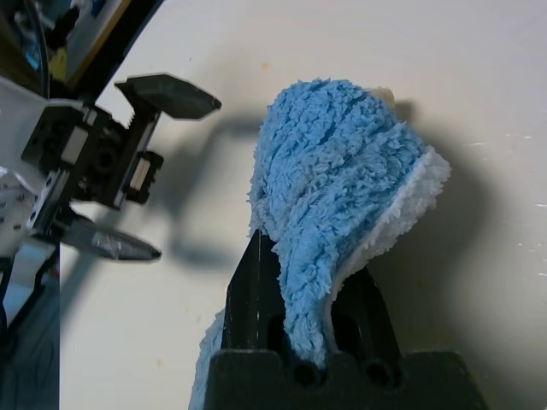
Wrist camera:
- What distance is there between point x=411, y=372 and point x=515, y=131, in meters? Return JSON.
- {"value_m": 0.100}
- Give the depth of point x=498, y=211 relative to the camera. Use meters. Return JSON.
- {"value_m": 0.112}
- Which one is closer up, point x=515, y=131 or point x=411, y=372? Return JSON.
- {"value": "point x=411, y=372"}
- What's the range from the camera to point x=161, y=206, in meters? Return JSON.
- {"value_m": 0.278}
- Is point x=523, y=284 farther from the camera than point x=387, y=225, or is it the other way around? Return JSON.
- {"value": "point x=523, y=284"}
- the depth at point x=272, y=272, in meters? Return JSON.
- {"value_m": 0.086}
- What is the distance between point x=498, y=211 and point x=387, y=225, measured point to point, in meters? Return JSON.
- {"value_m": 0.059}
